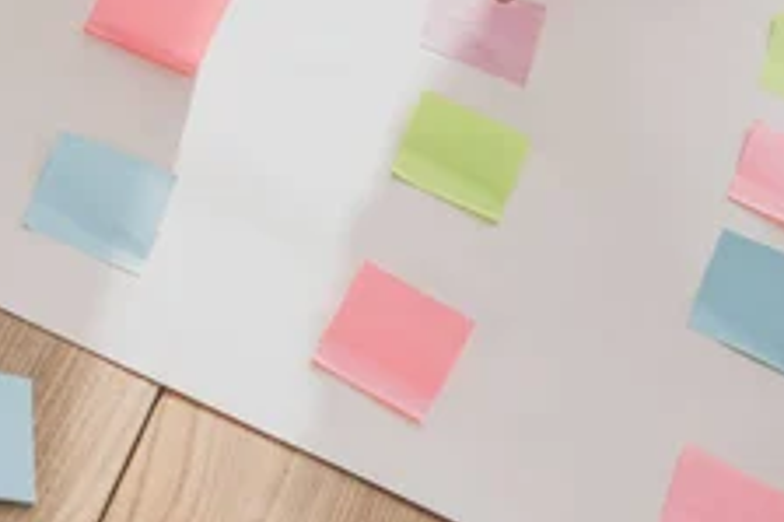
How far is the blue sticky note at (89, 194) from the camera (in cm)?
133.3
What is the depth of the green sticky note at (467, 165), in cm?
144.2
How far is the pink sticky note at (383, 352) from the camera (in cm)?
134.4
